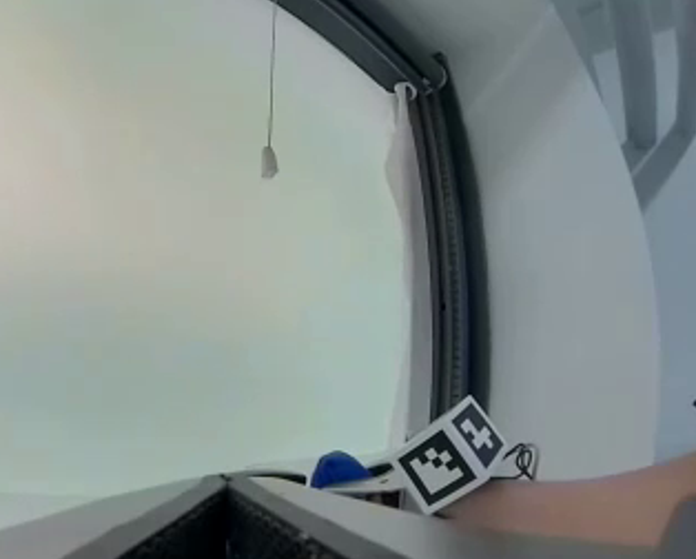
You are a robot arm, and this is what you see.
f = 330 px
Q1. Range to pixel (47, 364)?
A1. Around 6.9 inches.

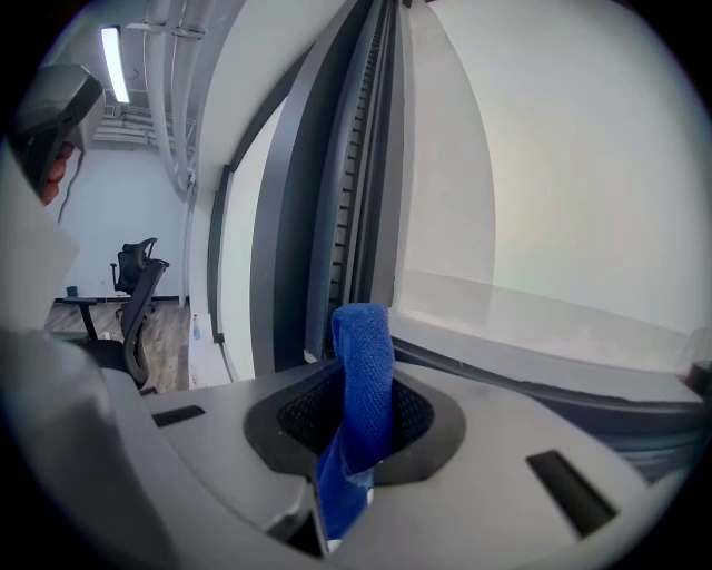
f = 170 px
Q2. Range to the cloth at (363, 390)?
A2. Around 2.9 inches.

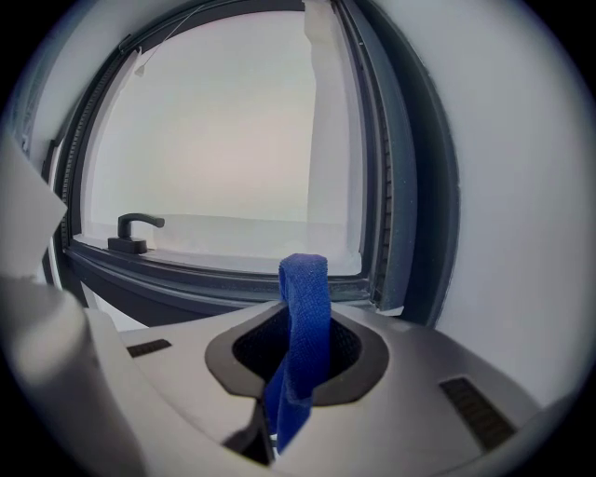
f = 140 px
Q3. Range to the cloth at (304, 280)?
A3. Around 3.3 inches.

